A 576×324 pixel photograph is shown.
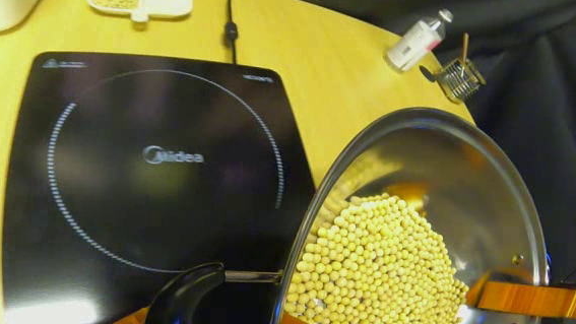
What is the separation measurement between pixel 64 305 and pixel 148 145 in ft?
0.519

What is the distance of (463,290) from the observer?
24.3 cm

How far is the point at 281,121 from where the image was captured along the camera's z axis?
13.29 inches

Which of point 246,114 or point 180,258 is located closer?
point 180,258

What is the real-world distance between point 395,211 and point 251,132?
6.17 inches

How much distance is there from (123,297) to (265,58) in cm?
39.6

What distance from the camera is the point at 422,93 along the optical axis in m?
0.660

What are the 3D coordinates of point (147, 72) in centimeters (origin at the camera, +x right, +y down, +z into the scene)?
(-13.1, -10.1, 28.1)

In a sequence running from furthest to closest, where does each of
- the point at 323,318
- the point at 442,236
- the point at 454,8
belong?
the point at 454,8
the point at 442,236
the point at 323,318

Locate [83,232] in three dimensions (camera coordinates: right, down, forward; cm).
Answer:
(-14.2, 5.7, 19.0)

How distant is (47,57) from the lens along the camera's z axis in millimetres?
235

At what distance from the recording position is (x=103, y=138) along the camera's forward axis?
0.755ft

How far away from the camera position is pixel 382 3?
2.139 feet

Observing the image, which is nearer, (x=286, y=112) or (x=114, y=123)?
(x=114, y=123)

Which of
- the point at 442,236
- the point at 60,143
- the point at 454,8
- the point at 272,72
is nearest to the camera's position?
the point at 60,143

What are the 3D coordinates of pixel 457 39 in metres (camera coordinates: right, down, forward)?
(0.463, -0.355, 0.712)

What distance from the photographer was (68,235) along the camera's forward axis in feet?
0.604

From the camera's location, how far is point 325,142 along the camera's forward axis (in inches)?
16.60

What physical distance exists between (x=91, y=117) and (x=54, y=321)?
188 mm

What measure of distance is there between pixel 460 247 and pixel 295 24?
484 millimetres

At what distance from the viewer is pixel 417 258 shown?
23.0 cm

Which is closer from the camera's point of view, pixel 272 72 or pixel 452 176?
pixel 452 176

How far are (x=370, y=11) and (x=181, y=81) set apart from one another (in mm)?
576
